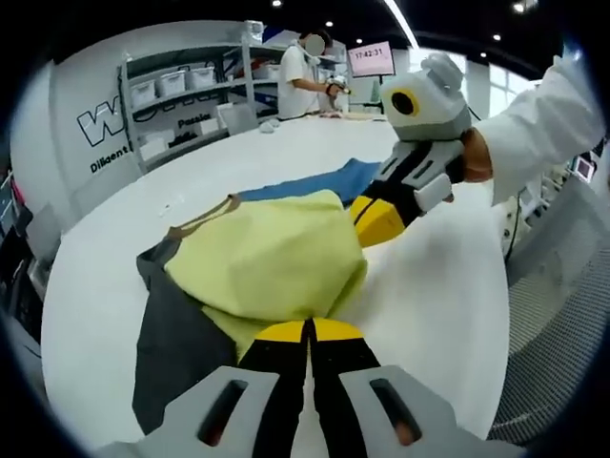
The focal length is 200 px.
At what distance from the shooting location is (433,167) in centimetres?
13.3

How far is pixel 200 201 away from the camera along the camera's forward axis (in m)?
0.354

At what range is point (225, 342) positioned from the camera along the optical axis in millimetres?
131

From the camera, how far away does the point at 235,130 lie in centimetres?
187.8

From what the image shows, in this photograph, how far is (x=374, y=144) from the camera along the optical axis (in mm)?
591

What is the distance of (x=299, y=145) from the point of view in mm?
625

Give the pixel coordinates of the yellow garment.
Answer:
(272, 258)

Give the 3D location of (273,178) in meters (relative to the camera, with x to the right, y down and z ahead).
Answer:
(-0.075, -0.102, 0.404)

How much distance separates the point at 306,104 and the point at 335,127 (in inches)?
28.44

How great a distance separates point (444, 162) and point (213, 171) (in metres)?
0.544

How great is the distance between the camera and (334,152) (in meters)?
0.530

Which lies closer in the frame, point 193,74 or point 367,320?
point 367,320

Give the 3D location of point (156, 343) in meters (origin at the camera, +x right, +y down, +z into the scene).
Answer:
(-0.142, 0.107, 0.124)

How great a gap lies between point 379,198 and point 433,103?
3.77 inches

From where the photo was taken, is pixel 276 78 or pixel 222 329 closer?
pixel 222 329

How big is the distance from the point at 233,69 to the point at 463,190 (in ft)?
10.817

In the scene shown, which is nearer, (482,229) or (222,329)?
(222,329)

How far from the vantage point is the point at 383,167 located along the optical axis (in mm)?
185
